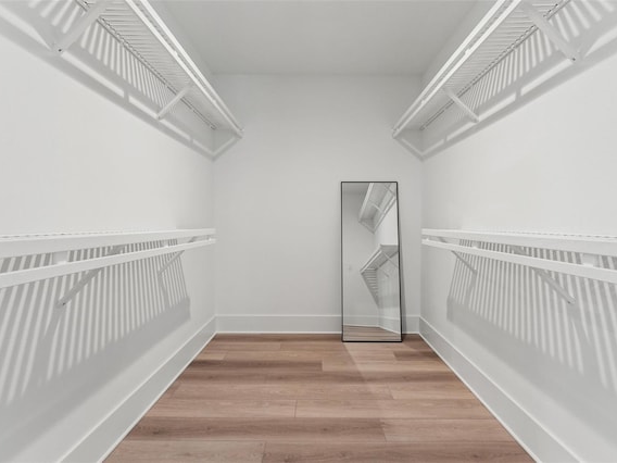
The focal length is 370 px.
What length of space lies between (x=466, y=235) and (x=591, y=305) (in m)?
0.68

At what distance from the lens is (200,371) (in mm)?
2558

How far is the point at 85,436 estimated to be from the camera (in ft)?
4.84

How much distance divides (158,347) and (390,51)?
267cm

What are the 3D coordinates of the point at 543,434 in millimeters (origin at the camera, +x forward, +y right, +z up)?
(1516, 963, -829)

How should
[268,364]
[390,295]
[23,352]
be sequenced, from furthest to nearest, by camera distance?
1. [390,295]
2. [268,364]
3. [23,352]

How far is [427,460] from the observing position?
158cm

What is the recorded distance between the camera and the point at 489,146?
205cm

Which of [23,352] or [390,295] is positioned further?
[390,295]

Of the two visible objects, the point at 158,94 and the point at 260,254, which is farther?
the point at 260,254

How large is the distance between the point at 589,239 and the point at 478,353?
1380 mm

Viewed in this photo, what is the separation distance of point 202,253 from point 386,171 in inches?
69.6

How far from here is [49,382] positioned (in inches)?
51.2

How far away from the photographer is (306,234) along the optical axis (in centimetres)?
344

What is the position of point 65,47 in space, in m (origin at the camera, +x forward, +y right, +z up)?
(1.32, -0.84, 0.64)

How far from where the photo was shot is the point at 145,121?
201cm

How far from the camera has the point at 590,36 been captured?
1.28 m

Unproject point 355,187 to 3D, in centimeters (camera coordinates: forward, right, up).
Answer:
(340, 43, 40)

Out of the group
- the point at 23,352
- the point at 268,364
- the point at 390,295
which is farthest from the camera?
the point at 390,295

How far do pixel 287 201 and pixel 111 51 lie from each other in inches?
76.8

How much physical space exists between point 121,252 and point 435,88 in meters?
1.92

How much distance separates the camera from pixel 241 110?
3.41 metres

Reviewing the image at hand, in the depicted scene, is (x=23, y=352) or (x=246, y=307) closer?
(x=23, y=352)
